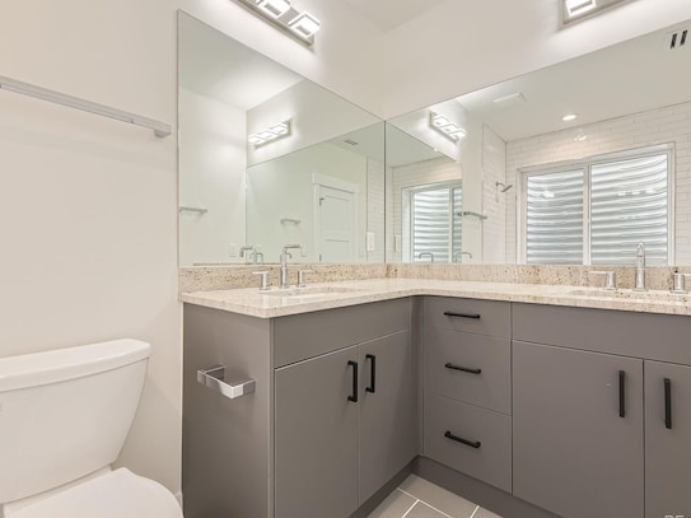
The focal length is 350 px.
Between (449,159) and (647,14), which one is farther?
(449,159)

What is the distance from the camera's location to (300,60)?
6.42 ft

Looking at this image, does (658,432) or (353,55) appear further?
(353,55)

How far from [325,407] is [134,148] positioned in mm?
1159

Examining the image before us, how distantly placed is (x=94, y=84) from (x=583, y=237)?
7.22ft

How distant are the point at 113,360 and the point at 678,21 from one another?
2555 mm

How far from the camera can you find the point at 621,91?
1688 mm

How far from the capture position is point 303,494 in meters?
1.12

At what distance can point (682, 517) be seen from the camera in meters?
1.09

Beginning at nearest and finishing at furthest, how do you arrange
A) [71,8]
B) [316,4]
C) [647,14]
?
[71,8] → [647,14] → [316,4]

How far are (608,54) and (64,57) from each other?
2.29m

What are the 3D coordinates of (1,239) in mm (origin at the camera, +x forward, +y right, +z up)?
(990, -997, 55)

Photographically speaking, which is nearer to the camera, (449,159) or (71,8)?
(71,8)

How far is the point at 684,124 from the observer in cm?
153

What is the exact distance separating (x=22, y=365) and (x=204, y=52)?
1.33 m

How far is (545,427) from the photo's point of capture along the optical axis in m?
1.33

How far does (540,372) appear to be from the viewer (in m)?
1.34

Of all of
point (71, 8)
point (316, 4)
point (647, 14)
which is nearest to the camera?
point (71, 8)

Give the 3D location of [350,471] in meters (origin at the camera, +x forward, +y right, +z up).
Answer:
(1.29, 0.02, -0.79)

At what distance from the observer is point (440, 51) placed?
88.1 inches

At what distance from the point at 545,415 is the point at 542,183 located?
47.3 inches

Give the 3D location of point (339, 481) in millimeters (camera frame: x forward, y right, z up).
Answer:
(1244, -24, -802)

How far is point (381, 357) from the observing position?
4.77ft
